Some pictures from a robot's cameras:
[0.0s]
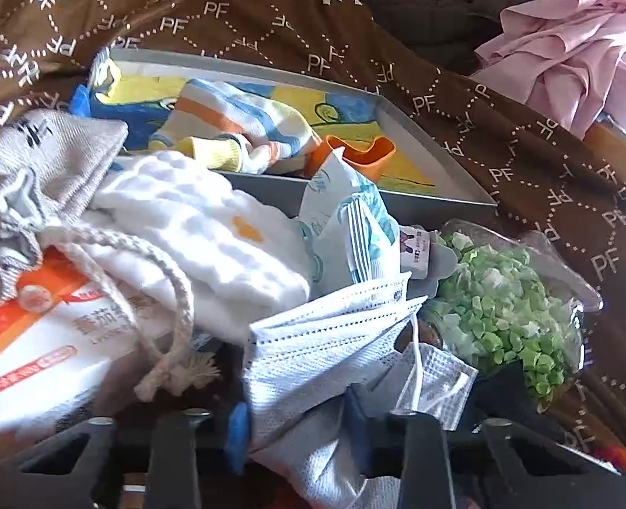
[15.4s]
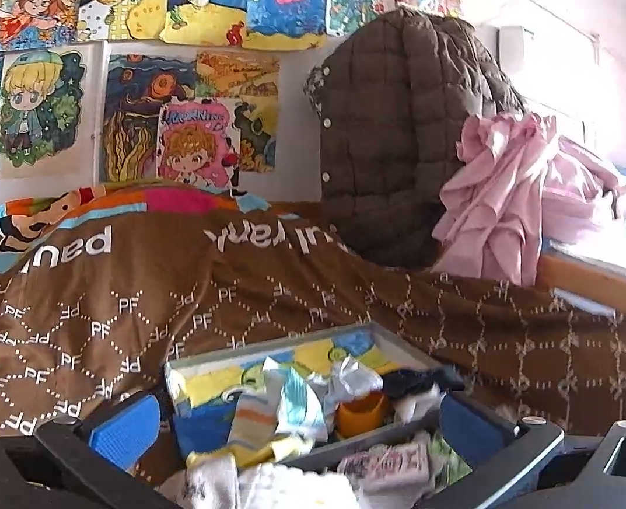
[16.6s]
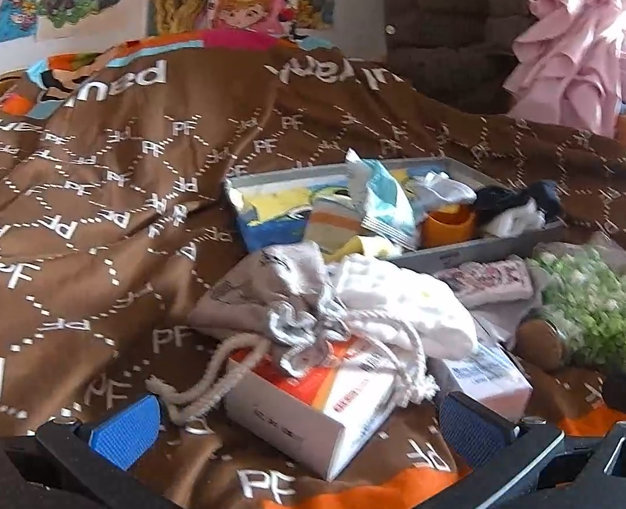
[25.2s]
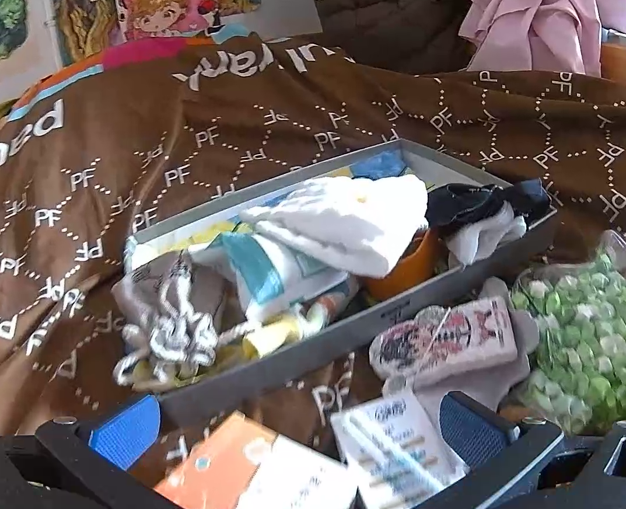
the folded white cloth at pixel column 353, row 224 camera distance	11 in
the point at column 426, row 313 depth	12 in
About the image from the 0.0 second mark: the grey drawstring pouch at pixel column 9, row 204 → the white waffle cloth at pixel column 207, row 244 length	3 in
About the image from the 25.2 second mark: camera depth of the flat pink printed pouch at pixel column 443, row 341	11 in
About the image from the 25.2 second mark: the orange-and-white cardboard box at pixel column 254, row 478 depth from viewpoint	7 in
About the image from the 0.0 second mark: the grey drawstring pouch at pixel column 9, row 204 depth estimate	4 in
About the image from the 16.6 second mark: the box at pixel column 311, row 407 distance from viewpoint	8 in
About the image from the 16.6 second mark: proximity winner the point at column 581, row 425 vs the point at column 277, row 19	the point at column 581, row 425
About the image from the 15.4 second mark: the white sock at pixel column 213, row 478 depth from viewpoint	13 in
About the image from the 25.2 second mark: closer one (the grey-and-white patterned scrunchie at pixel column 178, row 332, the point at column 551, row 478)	the point at column 551, row 478
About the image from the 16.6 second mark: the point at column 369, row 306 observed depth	11 in
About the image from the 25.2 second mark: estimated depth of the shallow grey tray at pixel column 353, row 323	11 in
